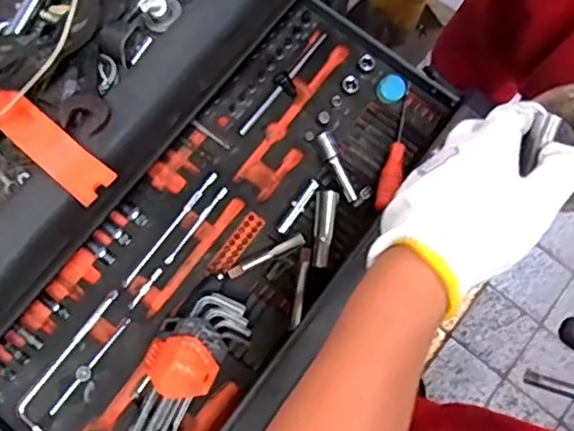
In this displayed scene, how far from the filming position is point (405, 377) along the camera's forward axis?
12.27 inches

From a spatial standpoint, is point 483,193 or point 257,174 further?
point 257,174

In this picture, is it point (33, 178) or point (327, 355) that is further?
point (33, 178)

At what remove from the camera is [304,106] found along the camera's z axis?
646 millimetres

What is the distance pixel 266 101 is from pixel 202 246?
0.173m

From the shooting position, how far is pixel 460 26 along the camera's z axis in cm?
98.5

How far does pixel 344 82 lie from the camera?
64.4cm

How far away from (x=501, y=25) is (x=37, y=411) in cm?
82.0

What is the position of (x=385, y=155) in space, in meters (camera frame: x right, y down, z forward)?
(0.106, -0.064, 0.644)

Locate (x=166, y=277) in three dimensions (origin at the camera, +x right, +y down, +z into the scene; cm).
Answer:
(-12.2, 6.2, 60.5)

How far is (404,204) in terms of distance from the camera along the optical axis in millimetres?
371

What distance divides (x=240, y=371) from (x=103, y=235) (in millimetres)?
194

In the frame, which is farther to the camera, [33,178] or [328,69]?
[328,69]

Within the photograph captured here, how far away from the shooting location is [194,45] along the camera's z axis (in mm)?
462

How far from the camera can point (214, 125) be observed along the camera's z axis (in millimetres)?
641

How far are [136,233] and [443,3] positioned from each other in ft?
4.187

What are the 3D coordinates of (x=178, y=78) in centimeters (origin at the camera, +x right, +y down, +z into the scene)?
(-8.4, -10.6, 46.2)

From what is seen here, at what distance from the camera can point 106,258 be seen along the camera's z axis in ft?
1.974

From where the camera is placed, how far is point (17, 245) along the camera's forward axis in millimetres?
439

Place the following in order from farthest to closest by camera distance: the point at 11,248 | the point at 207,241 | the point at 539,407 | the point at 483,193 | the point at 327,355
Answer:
1. the point at 539,407
2. the point at 207,241
3. the point at 11,248
4. the point at 483,193
5. the point at 327,355

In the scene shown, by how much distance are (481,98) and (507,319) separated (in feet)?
2.996

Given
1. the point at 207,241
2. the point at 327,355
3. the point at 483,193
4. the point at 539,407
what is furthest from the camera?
the point at 539,407

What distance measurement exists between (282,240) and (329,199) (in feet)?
0.213
